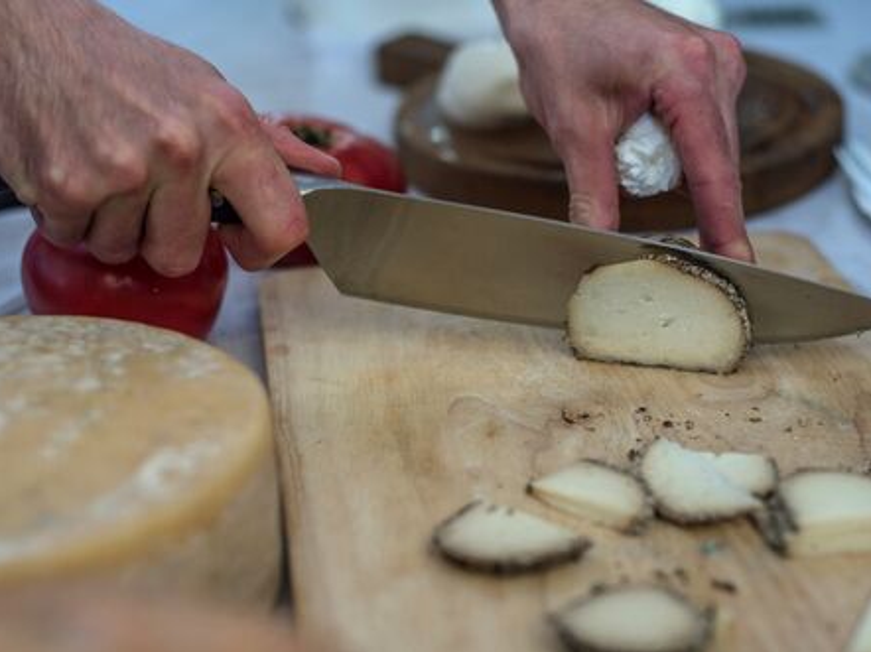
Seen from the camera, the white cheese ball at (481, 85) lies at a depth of 872 millimetres.
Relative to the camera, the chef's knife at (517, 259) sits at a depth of 722 millimetres.
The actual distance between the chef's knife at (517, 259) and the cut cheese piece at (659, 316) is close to 56 millimetres.
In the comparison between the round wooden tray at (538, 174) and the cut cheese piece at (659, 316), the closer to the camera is the cut cheese piece.
